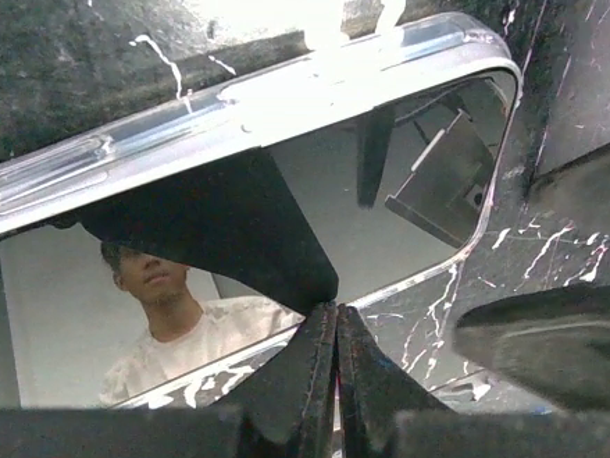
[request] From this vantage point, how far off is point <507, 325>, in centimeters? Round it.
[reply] roughly 11 cm
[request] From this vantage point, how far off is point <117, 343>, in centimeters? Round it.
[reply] roughly 13 cm
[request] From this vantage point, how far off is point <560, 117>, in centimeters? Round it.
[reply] roughly 15 cm
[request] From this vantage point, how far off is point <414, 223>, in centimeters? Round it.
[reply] roughly 14 cm
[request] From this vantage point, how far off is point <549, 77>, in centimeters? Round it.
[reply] roughly 14 cm
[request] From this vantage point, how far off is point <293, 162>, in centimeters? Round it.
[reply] roughly 11 cm
